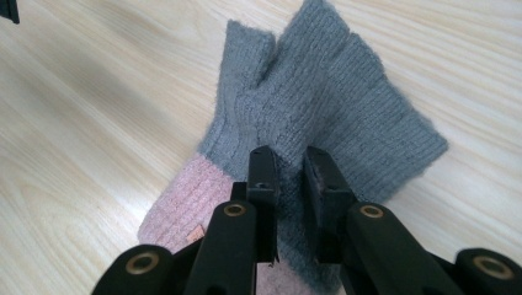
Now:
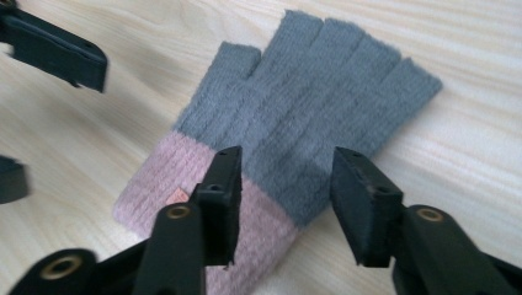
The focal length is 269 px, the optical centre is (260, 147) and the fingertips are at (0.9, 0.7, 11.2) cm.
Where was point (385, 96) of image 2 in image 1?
[392, 146]
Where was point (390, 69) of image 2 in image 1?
[399, 119]
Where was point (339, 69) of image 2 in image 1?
[352, 109]
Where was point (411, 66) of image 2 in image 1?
[419, 121]
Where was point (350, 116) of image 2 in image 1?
[353, 161]
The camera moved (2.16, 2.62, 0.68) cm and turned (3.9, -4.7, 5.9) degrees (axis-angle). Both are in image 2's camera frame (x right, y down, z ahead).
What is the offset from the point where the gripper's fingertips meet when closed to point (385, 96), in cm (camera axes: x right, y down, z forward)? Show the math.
Match in image 1: (392, 146)
Lens distortion: small
Without the rotation = (392, 146) rotated by (-3.9, 4.7, -5.9) degrees = (421, 149)
Shift in y = 149 - 96 = 53 px
Pixels from centre = 149 - 147 = 2 px
Depth = (focal length · move down - pixels from centre · move ahead) / shift = (269 · 2.62 - 2 · 0.68) / 53 = (704.78 - 1.36) / 53 = 703.42 / 53 = 13.3 cm
Right of the camera = (x - centre x) · depth / focal length = (385 - 260) · 13.3 / 269 = 6.2 cm
Down from the camera = (y - centre y) · depth / focal length = (96 - 147) · 13.3 / 269 = -2.5 cm
Offset = (right, down, depth) - fingertips = (6.2, -2.5, 13.3) - (0.9, 0.7, 11.2) = (5.3, -3.2, 2.1) cm
Between the fingers? no
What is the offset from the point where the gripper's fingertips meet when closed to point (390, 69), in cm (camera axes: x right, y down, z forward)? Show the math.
Match in image 1: (399, 119)
Lens distortion: small
Without the rotation = (399, 119) rotated by (-3.9, 4.7, -5.9) degrees = (424, 121)
Shift in y = 121 - 69 = 52 px
Pixels from centre = 121 - 147 = -26 px
Depth = (focal length · move down - pixels from centre · move ahead) / shift = (269 · 2.62 - (-26) · 0.68) / 52 = (704.78 - (-17.68)) / 52 = 722.46 / 52 = 13.9 cm
Right of the camera = (x - centre x) · depth / focal length = (390 - 260) · 13.9 / 269 = 6.7 cm
Down from the camera = (y - centre y) · depth / focal length = (69 - 147) · 13.9 / 269 = -4.0 cm
Offset = (right, down, depth) - fingertips = (6.7, -4.0, 13.9) - (0.9, 0.7, 11.2) = (5.8, -4.7, 2.7) cm
Between the fingers? no
